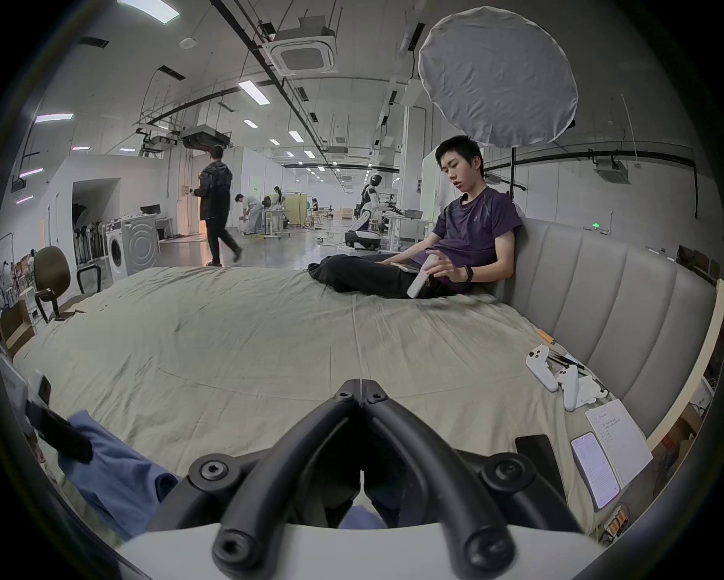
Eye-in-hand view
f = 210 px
- I want to know how far the surface at (298, 409) is from the camera.
- 30cm
- When you look at this photo, can you tell me which of the two, the surface at (258, 401) or the surface at (372, 199), is positioned farther away from the camera that took it?
- The surface at (372, 199)
- Depth to the surface at (522, 435), please.
- 23cm
- Measured from the camera, is the surface at (390, 339) farther than the surface at (524, 439)? Return a boolean.
- True
